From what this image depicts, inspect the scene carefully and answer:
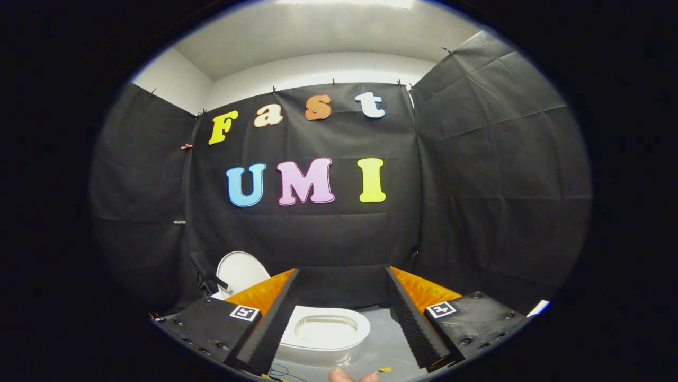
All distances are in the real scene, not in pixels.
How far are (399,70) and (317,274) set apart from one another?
2410 mm

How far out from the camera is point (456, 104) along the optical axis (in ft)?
2.308

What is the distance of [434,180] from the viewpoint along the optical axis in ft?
3.205

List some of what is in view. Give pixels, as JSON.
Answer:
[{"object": "white toilet seat", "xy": [356, 330]}, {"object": "white lid", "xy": [240, 270]}]

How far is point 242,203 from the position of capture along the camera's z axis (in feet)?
3.560

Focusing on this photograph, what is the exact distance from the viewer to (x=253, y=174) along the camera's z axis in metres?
1.097

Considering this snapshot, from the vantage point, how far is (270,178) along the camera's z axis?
1.101 metres

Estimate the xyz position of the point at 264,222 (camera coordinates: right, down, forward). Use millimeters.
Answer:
(-557, 227, 1085)

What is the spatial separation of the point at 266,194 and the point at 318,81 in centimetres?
123.2

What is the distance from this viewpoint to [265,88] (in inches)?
49.09

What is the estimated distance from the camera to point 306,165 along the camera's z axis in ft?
3.636

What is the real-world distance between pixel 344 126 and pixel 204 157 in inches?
48.41

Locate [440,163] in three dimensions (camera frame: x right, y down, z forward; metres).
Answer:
(0.596, -0.214, 0.911)

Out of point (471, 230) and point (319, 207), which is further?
point (319, 207)

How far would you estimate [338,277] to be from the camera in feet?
3.546

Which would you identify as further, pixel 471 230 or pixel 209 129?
pixel 209 129

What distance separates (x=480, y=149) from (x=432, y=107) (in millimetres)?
519
